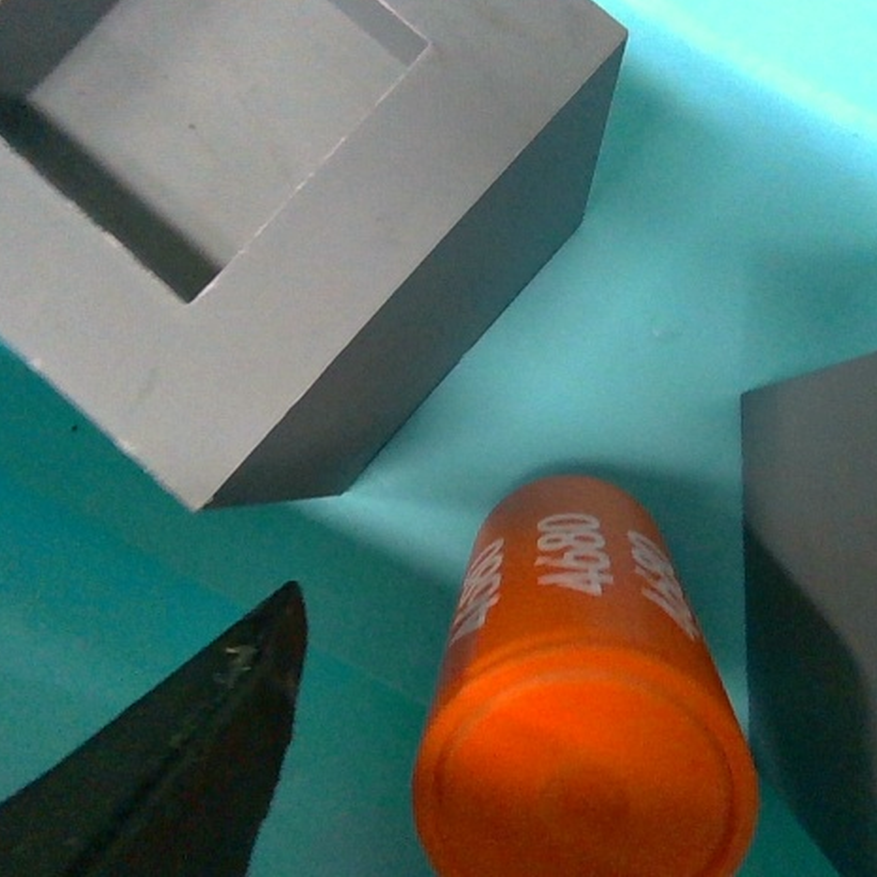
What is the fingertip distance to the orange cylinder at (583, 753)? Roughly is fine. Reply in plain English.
It measures 19 mm.
